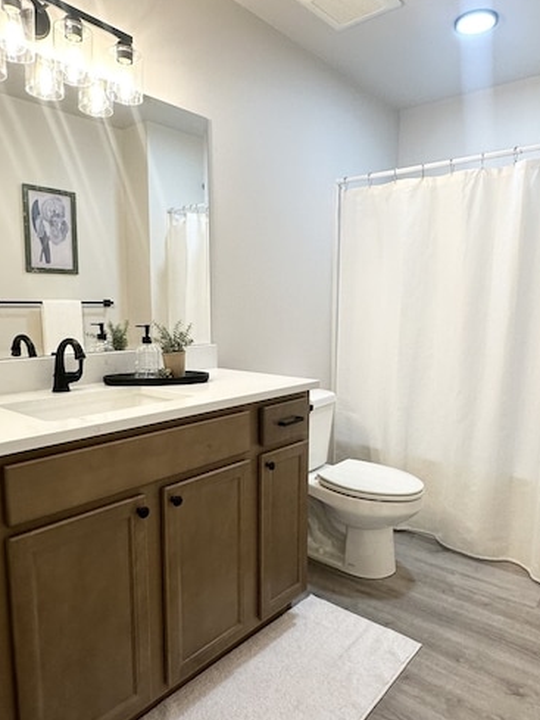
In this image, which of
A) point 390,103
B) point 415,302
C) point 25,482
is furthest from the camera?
point 390,103

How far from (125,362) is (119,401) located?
26 centimetres

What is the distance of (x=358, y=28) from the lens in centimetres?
235

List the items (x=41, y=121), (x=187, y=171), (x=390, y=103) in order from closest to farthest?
(x=41, y=121) → (x=187, y=171) → (x=390, y=103)

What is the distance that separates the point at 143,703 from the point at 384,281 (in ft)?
6.91

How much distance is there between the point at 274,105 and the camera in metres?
2.43

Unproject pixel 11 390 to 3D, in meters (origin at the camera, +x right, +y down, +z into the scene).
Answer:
(-0.81, 0.10, 1.67)

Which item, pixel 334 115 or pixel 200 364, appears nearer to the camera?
pixel 200 364

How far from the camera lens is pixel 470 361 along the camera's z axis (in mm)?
2410

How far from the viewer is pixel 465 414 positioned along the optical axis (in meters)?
2.43

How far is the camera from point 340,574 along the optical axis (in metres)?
2.29

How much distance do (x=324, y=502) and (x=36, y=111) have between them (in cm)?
183

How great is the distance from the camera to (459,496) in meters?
2.45

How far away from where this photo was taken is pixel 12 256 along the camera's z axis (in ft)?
5.52

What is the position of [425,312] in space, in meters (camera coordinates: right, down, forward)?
(0.80, -0.24, 2.57)

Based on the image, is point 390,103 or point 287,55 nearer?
point 287,55

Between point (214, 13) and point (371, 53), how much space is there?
33.3 inches

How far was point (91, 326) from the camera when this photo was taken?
189 centimetres

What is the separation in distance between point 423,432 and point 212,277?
1314mm

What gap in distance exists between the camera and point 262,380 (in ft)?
6.36

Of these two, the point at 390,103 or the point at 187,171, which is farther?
the point at 390,103

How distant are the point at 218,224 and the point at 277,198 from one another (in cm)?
41

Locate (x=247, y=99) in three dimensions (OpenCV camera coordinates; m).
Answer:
(-0.09, -1.16, 2.31)
